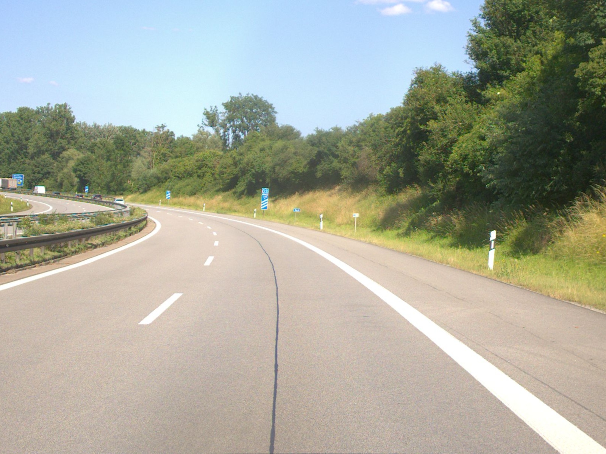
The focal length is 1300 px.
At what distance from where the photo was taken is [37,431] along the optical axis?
8.91 metres

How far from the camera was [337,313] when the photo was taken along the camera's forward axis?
60.7 feet

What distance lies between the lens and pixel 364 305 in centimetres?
1983

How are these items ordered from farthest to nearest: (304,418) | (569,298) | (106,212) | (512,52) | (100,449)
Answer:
1. (512,52)
2. (106,212)
3. (569,298)
4. (304,418)
5. (100,449)

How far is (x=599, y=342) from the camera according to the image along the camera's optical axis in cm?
1457

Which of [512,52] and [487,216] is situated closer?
[487,216]

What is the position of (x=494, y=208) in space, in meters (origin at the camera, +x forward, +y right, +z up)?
(55.57, 8.20, 0.80)

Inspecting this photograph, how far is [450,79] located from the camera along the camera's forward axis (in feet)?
225

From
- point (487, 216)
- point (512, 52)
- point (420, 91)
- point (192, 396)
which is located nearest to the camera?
point (192, 396)

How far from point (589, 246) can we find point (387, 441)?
29792 millimetres

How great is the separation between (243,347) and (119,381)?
9.30 ft

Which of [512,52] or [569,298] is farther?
[512,52]

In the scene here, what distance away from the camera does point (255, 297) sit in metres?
21.8

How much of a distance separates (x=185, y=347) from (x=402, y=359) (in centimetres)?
249

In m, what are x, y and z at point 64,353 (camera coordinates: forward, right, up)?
(13.77, -2.53, -1.33)

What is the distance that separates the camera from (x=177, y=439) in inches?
341

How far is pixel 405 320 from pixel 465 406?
24.3 ft

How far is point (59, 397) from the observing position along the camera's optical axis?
34.5ft

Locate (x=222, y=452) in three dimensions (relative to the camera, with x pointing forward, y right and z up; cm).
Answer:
(806, -50, -139)

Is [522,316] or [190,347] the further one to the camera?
[522,316]

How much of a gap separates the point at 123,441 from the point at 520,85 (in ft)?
176

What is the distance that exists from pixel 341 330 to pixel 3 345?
4.13 meters

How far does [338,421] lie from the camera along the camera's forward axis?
9.34 metres
